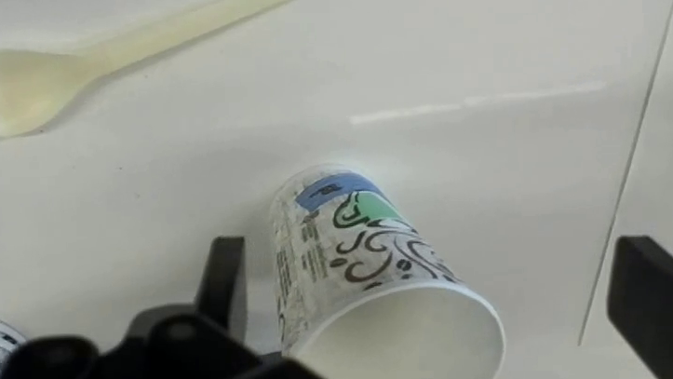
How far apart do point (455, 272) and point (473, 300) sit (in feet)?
0.507

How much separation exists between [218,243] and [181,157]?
0.178 m

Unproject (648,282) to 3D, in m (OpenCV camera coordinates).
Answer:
(0.065, 0.019, 0.147)

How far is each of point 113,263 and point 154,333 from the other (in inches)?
9.46

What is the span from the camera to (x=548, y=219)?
398 millimetres

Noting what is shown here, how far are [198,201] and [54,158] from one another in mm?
70

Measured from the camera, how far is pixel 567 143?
14.66 inches

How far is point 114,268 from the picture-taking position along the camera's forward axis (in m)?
0.342

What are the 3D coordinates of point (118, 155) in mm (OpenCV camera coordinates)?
(-100, -16, 309)

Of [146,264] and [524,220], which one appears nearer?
[146,264]

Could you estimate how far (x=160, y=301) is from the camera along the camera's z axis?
0.360 m

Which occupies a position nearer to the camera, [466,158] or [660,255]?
[660,255]

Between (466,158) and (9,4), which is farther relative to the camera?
(466,158)

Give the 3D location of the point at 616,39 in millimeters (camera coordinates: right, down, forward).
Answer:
(139, -75, 345)

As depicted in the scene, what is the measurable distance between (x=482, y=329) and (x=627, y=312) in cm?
11.1

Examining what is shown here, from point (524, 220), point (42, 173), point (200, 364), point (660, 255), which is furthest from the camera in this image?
point (524, 220)

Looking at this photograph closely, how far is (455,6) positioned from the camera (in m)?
0.314

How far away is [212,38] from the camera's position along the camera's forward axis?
29.3 centimetres

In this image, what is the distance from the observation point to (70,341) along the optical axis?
0.109 metres

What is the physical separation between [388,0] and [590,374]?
0.318m

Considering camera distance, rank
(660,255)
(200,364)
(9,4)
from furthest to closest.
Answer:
(9,4)
(660,255)
(200,364)

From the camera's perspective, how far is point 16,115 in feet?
0.921

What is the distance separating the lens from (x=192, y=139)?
31.5 centimetres
